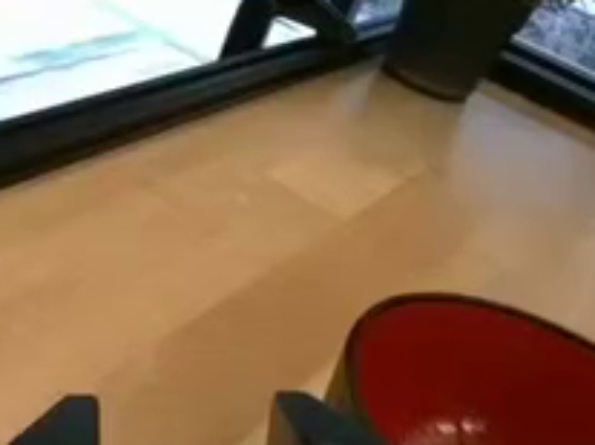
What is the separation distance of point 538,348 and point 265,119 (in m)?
0.285

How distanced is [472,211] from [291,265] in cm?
16.0

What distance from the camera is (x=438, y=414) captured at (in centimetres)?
29.3

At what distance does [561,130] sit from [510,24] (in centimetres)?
11.8

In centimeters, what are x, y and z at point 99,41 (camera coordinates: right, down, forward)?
(-60.1, -54.6, 277.3)

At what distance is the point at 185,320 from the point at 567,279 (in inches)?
9.46

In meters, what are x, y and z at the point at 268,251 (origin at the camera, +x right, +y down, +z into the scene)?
(-0.015, 0.013, 0.425)

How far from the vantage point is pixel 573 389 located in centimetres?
30.2

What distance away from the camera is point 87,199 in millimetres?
404

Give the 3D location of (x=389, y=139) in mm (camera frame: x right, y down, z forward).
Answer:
(52, -50, 598)

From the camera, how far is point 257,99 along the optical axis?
576mm

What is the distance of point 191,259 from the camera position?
0.395 m

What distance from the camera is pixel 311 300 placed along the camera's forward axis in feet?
1.330

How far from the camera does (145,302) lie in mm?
356

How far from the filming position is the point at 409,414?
0.288 m

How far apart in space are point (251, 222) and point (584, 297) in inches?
7.02

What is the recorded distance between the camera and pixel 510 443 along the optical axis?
0.973ft

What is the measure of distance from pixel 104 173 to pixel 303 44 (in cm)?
26.0
